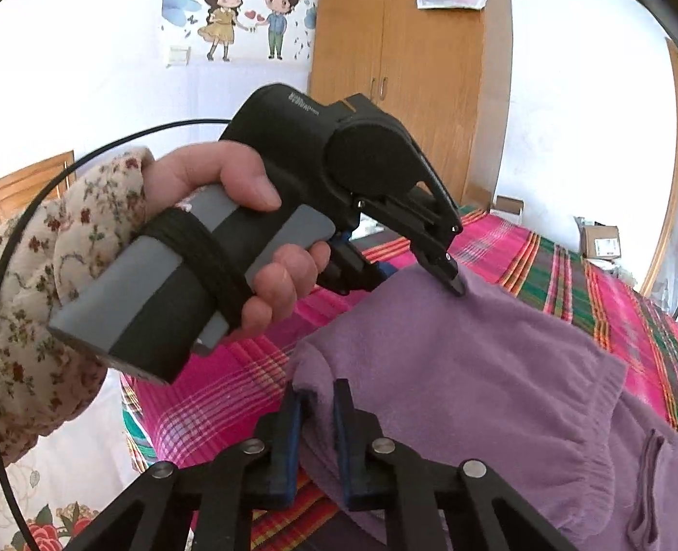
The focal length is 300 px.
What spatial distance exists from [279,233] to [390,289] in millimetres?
101

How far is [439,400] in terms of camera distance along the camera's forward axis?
14.2 centimetres

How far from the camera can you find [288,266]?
4.34 inches

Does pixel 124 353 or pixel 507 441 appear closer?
pixel 124 353

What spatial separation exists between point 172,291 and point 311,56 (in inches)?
61.18

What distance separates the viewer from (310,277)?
4.64 inches

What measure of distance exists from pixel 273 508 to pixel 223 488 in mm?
16

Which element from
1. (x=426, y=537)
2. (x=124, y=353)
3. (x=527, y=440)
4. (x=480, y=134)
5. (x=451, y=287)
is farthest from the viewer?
(x=480, y=134)

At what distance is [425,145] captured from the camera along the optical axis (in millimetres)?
1006

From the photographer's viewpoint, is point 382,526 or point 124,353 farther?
point 382,526

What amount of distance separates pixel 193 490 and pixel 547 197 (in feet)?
5.397

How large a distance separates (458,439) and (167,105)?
4.051ft

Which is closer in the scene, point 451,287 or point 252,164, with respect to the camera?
point 252,164

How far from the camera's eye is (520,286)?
32.3 centimetres

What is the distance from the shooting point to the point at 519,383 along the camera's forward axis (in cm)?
14.5

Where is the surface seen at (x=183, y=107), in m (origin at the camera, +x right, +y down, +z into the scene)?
(-0.573, -0.667, 0.893)

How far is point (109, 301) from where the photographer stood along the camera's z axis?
65 millimetres

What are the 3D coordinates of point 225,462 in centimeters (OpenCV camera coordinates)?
(-3.1, 5.1, 6.5)

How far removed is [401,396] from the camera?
0.144 m

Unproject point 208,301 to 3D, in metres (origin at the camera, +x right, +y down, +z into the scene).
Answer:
(-0.041, 0.008, 0.088)

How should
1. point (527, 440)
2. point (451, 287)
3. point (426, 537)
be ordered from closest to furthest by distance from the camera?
point (426, 537) → point (527, 440) → point (451, 287)

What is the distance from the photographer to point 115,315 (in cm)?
6.6

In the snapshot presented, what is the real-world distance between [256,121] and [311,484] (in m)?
0.163
